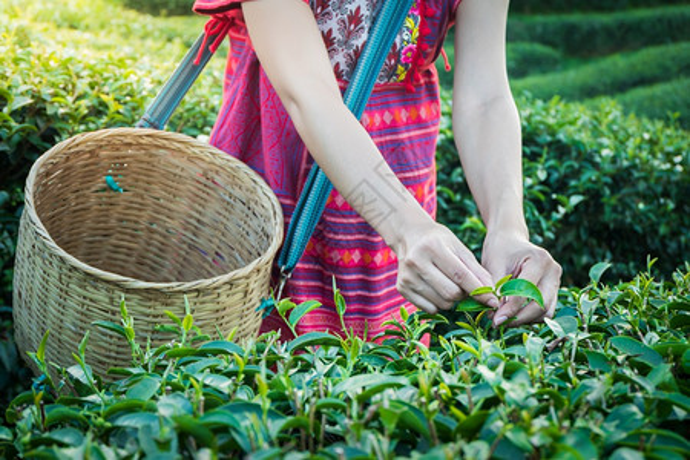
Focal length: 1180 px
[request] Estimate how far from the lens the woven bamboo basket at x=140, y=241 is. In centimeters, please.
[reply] about 183.6 centimeters
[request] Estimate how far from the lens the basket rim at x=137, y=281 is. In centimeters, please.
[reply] about 144.2 centimeters
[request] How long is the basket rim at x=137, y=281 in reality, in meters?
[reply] about 0.316 meters
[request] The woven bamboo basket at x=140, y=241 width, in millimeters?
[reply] about 388 millimeters
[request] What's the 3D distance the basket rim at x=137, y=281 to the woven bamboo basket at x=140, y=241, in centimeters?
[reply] about 40.2 centimeters
